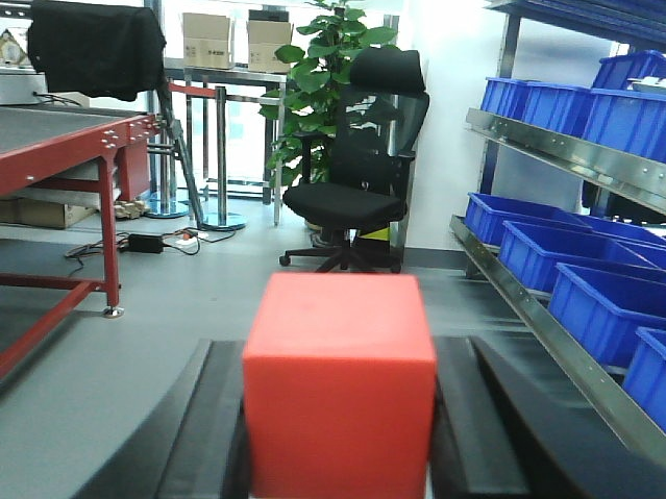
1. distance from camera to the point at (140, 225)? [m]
3.29 meters
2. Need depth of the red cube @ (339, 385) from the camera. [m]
0.09 meters
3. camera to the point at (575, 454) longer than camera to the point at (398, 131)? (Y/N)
N
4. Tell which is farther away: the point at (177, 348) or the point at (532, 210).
the point at (532, 210)
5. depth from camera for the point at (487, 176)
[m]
2.65 meters
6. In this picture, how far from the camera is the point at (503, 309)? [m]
2.49 meters
